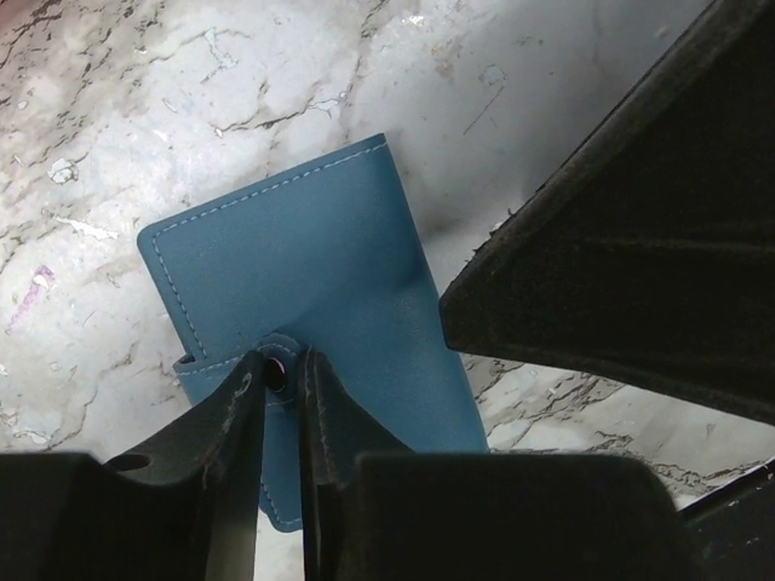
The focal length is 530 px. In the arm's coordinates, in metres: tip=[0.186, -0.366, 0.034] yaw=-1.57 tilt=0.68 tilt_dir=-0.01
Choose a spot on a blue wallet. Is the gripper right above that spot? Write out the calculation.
Blue wallet: pixel (286, 265)
Where the gripper would land: (285, 362)
Error right in the picture ≈ 0.000 m
Error up in the picture ≈ 0.028 m
Picture right, in the arm's axes = (cos(yaw), sin(yaw)) = (cos(-1.57), sin(-1.57)) = (0.001, -1.000)
Picture up, in the arm's axes = (-sin(yaw), cos(yaw)) = (1.000, 0.001)
Move = error right · picture right + error up · picture up = 0.000 · (0.001, -1.000) + 0.028 · (1.000, 0.001) = (0.028, 0.000) m
Target = tip + move = (0.186, -0.366) + (0.028, 0.000) = (0.214, -0.366) m
Length of the move = √(0.028² + 0.000²) = 0.028 m
Lined up (within 0.02 m)? 0.028 ≥ 0.02, so no
